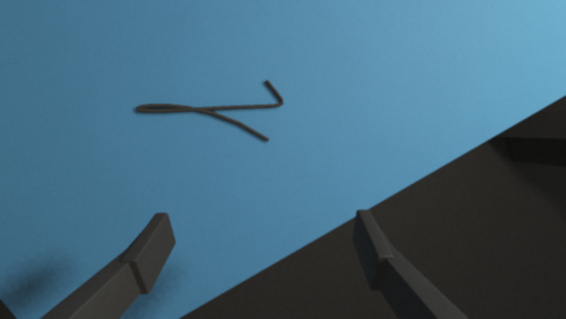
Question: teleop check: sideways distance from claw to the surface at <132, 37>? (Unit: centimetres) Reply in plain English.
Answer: I'd say 10.1 cm to the left.

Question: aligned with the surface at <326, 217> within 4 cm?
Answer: No

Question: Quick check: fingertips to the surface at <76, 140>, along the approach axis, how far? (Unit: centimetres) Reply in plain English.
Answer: Roughly 7.5 cm.

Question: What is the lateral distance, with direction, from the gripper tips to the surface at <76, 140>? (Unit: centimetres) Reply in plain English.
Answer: Probably 14.1 cm to the left.

